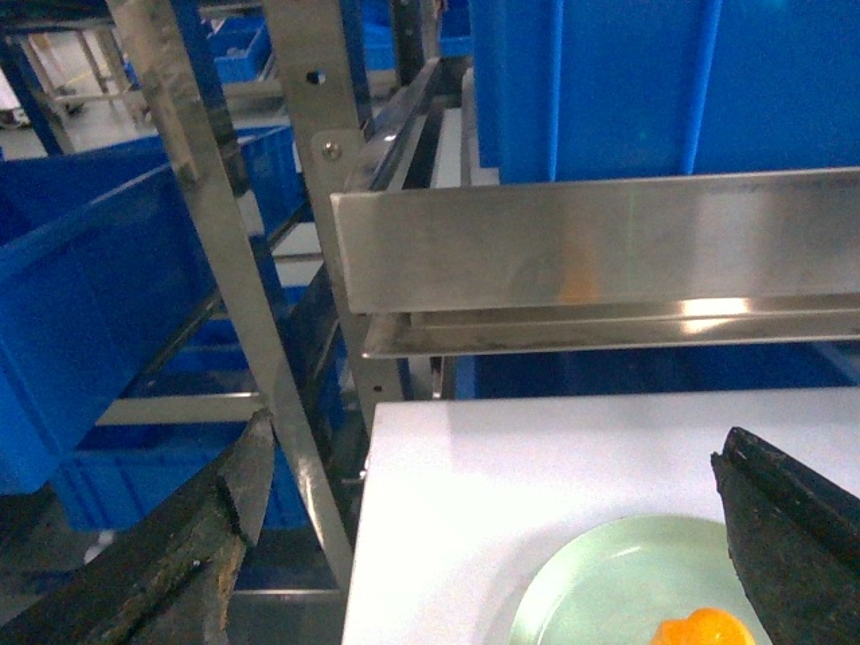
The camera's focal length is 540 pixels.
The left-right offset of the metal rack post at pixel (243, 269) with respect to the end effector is 16.2 cm to the left.
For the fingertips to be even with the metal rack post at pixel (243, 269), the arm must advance 31.6 cm.
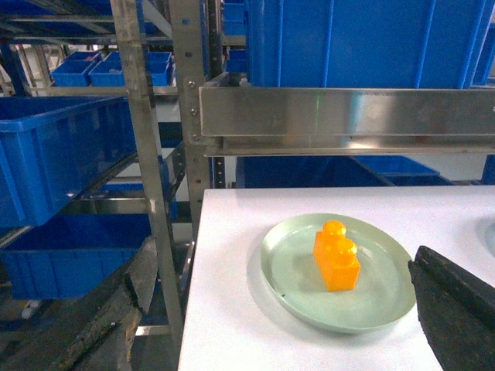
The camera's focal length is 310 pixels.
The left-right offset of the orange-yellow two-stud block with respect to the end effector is 8.1 cm to the right.
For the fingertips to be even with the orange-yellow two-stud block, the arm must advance 17.1 cm.
